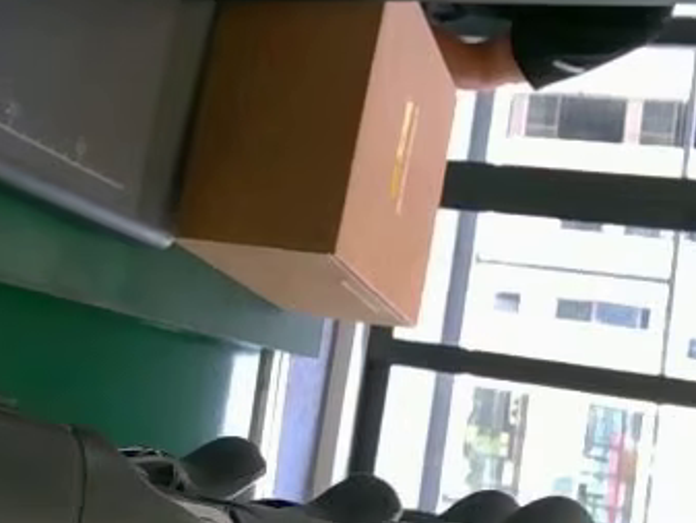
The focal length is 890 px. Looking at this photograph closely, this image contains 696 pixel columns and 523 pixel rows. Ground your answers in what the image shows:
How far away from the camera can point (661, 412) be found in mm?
2252

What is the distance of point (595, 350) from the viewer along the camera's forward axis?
232.6 cm

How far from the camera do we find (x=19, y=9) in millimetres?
384

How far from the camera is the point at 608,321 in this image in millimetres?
2329

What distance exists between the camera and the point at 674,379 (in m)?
2.250

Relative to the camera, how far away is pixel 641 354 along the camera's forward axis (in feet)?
7.509

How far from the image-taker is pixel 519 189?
7.971ft

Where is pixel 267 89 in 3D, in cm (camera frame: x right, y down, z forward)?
(-4.7, -10.1, 52.8)

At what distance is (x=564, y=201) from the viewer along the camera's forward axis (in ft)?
7.847

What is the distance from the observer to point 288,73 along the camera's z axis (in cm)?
52.7

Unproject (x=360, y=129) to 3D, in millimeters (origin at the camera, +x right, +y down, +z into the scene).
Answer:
(7, -77, 522)

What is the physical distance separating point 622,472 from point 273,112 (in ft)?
6.522

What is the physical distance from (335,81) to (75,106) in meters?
0.160

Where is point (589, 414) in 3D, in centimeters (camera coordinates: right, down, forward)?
(63.2, 40.0, 231.0)
